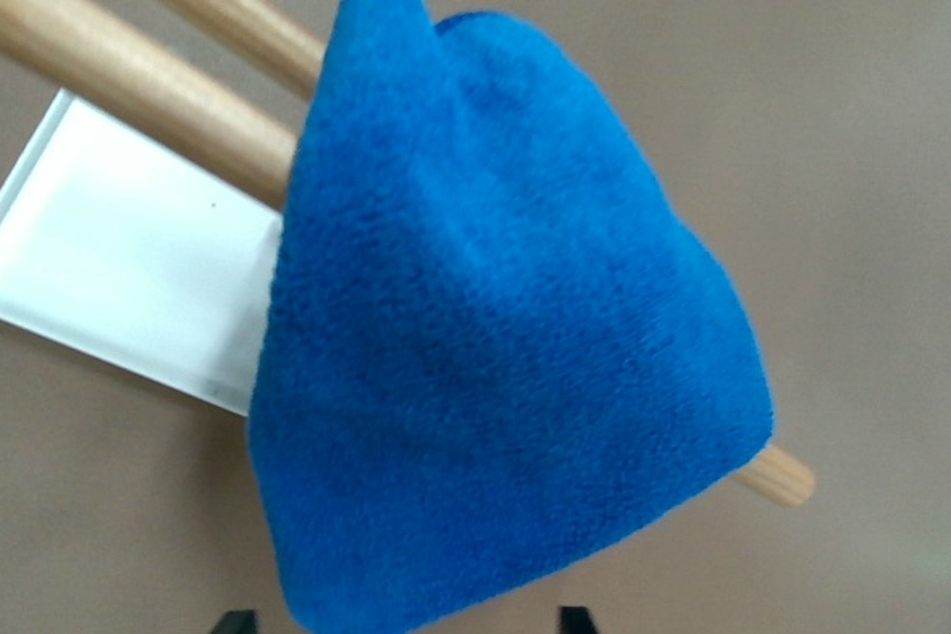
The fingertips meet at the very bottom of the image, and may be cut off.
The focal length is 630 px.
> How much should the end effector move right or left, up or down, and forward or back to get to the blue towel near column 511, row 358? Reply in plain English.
Should be 23 millimeters to the right, 72 millimeters up and 31 millimeters back.
